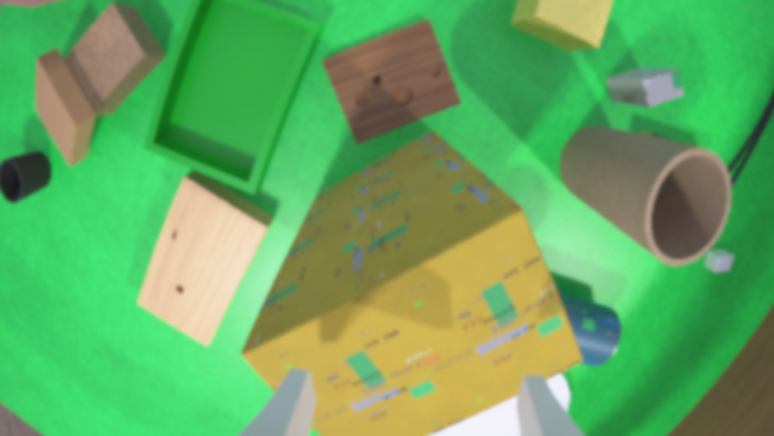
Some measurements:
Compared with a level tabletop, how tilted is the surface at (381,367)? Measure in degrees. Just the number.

0

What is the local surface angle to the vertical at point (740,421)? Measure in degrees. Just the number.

0

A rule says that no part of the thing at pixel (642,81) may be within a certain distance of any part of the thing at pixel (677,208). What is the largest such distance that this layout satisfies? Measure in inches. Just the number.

1

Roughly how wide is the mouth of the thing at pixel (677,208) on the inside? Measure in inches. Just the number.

3

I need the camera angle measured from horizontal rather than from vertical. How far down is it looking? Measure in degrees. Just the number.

71

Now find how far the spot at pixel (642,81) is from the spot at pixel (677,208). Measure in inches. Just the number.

4

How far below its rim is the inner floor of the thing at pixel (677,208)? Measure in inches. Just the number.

6

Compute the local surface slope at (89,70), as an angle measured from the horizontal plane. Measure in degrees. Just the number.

0

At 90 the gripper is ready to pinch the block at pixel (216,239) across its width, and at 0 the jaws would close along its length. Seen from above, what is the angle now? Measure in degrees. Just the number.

57

